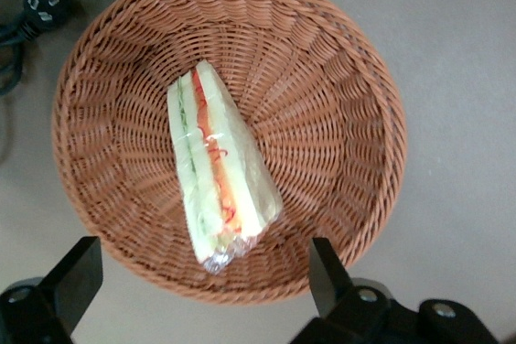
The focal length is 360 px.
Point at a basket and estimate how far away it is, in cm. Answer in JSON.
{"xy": [342, 87], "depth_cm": 29.9}
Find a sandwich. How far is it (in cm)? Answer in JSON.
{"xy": [219, 170], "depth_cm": 24.5}
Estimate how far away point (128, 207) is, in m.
0.35
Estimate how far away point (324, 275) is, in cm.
12.2
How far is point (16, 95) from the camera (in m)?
0.36
